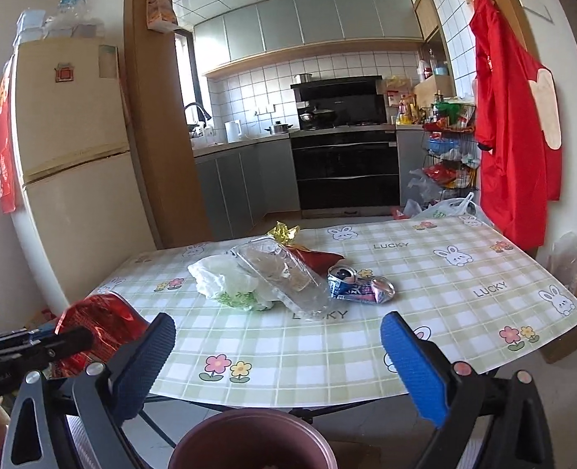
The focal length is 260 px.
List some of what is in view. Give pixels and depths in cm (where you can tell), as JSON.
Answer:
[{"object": "clear plastic tray", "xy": [283, 277]}, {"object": "brown bin", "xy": [253, 456]}, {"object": "crushed blue can", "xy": [355, 287], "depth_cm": 44.1}, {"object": "dark red packet", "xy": [316, 258], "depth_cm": 53.9}, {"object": "white plastic bag", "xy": [224, 281], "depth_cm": 36.0}, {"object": "gold foil wrapper", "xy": [285, 232], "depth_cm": 68.1}]

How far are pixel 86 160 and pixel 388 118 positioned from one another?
246.5cm

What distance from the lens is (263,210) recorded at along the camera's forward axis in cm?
233.0

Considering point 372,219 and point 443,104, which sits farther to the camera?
point 372,219

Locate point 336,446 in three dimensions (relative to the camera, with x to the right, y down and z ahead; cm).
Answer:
(12.4, 50.9, 45.5)

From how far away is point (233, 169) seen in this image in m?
1.780

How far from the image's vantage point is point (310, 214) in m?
2.360

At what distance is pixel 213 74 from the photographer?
2337mm

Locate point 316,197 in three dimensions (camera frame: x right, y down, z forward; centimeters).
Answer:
(25.3, -33.2, 229.8)

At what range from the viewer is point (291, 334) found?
1.261ft

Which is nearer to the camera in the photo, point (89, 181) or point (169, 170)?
point (89, 181)

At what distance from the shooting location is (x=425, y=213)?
137.9 cm

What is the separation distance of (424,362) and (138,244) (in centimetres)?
103.4

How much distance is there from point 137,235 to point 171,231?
17.0 centimetres

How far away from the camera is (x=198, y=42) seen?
2.081 meters

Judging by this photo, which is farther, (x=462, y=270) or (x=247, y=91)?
(x=247, y=91)

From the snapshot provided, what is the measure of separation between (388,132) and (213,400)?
7.039 feet

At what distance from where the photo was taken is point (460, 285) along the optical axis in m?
0.412
